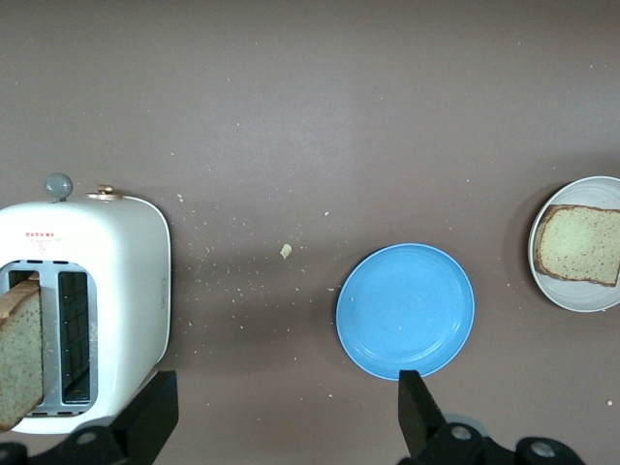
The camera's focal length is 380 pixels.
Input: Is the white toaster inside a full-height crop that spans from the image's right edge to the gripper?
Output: No
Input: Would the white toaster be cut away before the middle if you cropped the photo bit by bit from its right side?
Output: No
